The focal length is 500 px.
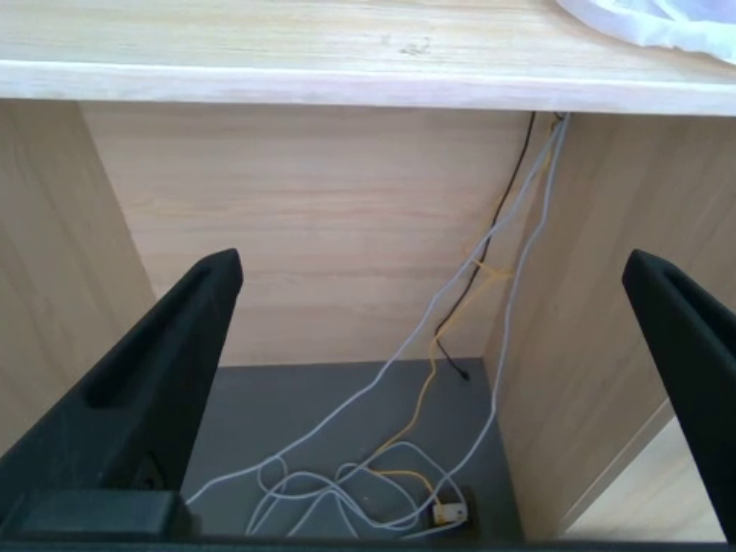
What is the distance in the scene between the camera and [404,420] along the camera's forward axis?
1.11 meters

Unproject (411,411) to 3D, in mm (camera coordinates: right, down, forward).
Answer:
(99, 311, 1121)

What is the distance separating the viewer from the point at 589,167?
0.70m

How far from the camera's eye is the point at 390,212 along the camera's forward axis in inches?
35.13

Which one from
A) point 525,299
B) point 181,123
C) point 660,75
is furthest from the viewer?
point 525,299

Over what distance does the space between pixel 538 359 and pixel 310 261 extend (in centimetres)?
46.2

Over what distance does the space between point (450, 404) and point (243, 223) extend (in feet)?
2.00

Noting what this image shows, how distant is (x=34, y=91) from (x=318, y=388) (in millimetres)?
960

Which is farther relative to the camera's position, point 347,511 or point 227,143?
point 347,511

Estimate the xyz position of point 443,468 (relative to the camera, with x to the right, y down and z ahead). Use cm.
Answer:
(16.1, 41.2, 104.4)

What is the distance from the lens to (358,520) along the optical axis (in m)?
0.98

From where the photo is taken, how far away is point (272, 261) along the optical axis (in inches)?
37.80

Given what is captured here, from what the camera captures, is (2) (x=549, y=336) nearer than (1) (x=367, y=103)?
No

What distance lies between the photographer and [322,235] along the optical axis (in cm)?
92.3

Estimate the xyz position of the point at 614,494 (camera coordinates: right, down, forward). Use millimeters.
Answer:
(358, 319, 695)

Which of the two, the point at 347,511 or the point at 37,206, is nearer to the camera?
the point at 37,206

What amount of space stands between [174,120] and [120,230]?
21.9 cm

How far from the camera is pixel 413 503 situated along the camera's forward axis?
1001mm

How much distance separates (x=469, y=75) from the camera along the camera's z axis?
26.4 centimetres

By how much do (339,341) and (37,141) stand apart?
2.270 feet

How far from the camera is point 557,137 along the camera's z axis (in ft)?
2.51

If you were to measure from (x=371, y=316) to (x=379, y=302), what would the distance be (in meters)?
0.05

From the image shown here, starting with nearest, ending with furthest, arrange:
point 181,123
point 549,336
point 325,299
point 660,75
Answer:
point 660,75 < point 181,123 < point 549,336 < point 325,299
